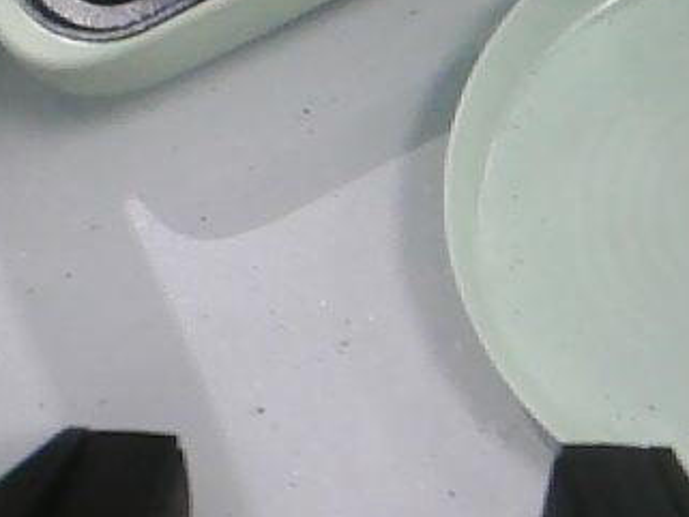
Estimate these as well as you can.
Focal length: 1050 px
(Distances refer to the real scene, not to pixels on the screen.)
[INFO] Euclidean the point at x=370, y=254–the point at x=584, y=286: 6.3 centimeters
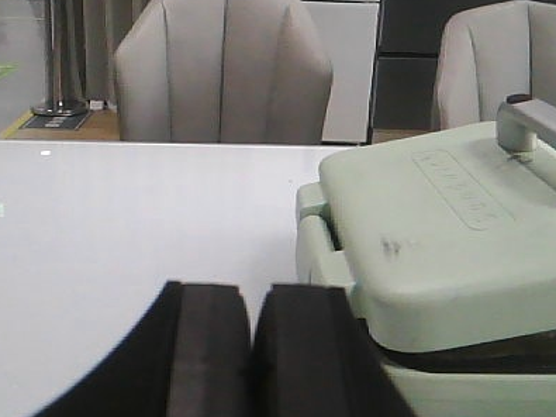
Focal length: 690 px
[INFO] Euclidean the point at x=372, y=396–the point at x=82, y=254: 55.3 centimeters
